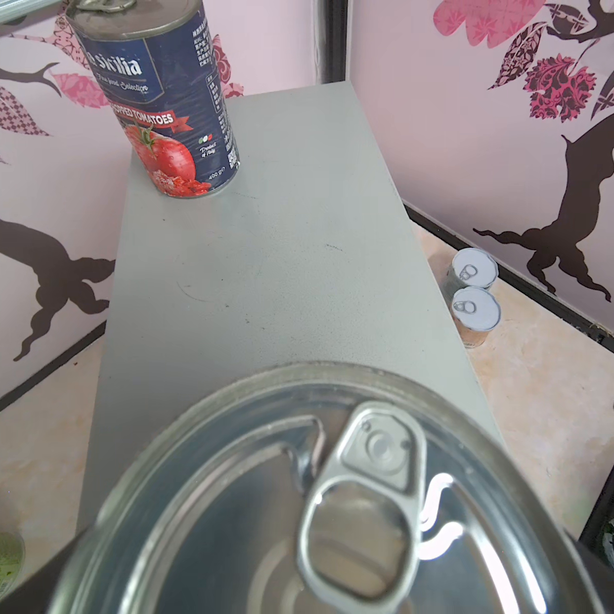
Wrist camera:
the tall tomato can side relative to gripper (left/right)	Left.
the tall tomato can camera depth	20.7 centimetres.
